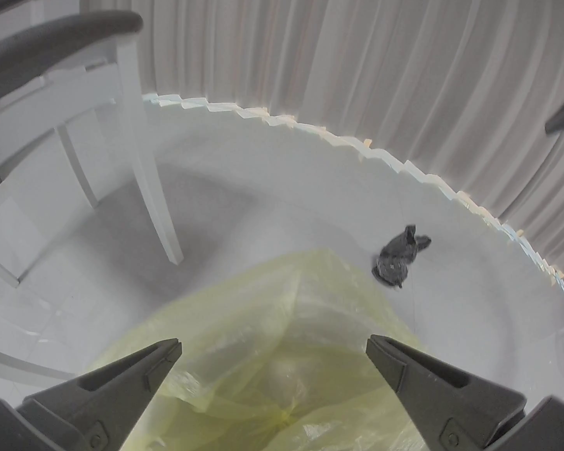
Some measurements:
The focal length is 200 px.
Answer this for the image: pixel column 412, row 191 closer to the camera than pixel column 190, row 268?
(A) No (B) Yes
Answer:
(A) No
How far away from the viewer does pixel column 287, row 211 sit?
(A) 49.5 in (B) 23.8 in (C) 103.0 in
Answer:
(B) 23.8 in
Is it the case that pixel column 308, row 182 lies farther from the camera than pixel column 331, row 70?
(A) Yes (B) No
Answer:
(B) No
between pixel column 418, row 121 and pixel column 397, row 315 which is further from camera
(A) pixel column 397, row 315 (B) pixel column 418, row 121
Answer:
(B) pixel column 418, row 121
